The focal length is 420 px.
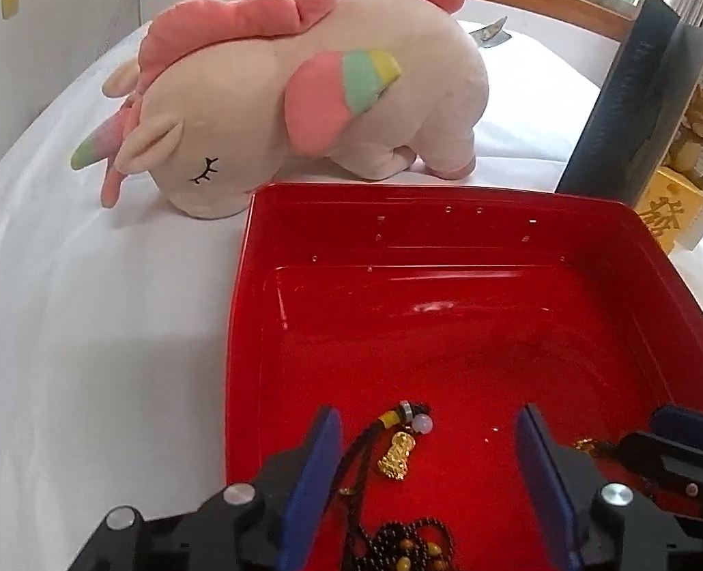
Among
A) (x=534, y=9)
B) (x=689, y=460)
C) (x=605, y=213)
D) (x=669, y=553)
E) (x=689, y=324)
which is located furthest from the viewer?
(x=534, y=9)

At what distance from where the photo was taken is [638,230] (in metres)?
0.232

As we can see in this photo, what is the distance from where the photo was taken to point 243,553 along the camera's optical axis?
0.211 ft

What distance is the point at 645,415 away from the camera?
210mm

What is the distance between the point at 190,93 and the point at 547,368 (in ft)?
0.892

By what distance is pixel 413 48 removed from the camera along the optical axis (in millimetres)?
254

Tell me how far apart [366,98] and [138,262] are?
0.189 metres

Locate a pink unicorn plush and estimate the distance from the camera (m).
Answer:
(304,91), 0.230 m

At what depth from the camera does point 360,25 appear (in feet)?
0.804

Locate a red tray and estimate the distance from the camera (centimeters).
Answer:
(467,220), 25.6 centimeters

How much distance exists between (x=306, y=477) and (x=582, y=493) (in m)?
0.061

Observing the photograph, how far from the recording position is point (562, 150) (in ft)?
1.405

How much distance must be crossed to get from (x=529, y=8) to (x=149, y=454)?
6.468 ft

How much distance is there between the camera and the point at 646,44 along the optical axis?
0.187m

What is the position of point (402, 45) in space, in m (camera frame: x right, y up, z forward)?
(0.028, 0.164, 0.251)

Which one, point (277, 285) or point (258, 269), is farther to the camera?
point (277, 285)

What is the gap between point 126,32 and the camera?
1.181 meters

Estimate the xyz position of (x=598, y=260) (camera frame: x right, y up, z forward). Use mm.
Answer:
(181, 21, 271)

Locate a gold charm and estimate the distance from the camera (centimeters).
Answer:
[396, 456], 19.1 centimeters

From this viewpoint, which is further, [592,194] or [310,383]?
[592,194]
